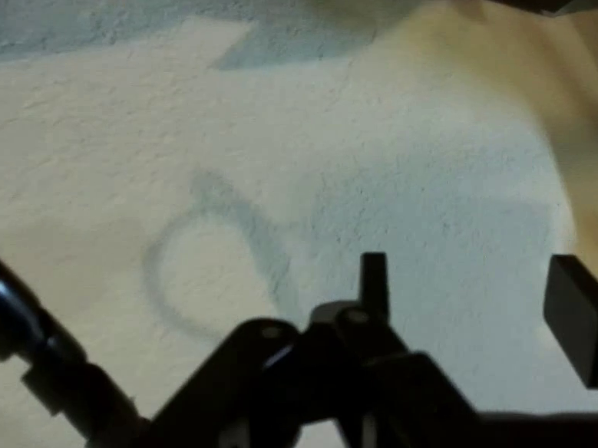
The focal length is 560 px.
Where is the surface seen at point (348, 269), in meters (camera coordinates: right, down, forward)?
(0.031, 0.029, 0.354)

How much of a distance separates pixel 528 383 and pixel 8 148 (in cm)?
37.0

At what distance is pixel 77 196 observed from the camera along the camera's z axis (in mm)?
284

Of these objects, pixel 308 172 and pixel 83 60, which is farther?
pixel 308 172

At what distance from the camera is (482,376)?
0.391m

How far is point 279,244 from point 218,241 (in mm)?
37

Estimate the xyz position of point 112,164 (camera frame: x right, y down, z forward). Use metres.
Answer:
(-0.093, -0.030, 0.296)

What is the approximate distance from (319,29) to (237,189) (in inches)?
5.35

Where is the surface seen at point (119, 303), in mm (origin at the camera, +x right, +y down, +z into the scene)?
(-86, 39, 284)

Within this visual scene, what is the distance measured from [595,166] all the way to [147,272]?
1.415ft

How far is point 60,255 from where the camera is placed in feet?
0.902

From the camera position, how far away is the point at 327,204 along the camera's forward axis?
0.356m

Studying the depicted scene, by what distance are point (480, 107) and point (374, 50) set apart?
108 mm

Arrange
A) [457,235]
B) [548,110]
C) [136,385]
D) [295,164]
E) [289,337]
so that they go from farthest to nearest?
1. [548,110]
2. [457,235]
3. [295,164]
4. [136,385]
5. [289,337]

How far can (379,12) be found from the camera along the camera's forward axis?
16.49 inches

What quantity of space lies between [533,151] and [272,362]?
0.430 m

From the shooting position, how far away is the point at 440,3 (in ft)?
1.490

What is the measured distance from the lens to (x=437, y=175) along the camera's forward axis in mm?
410

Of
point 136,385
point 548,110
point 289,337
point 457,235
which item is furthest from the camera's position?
point 548,110

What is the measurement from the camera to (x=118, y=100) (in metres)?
0.305

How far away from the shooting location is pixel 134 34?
31.8 centimetres

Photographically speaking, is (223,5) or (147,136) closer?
(147,136)

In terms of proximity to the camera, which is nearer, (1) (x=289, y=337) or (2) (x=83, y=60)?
(1) (x=289, y=337)
